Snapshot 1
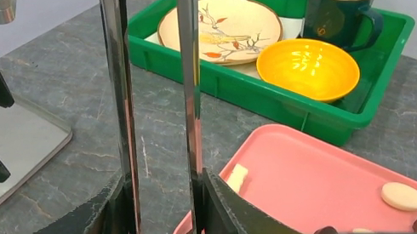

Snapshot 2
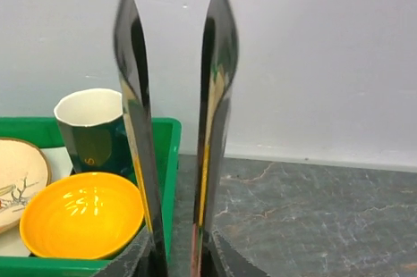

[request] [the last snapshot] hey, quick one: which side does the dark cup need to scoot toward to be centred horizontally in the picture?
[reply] right
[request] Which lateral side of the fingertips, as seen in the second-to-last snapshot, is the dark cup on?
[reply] right
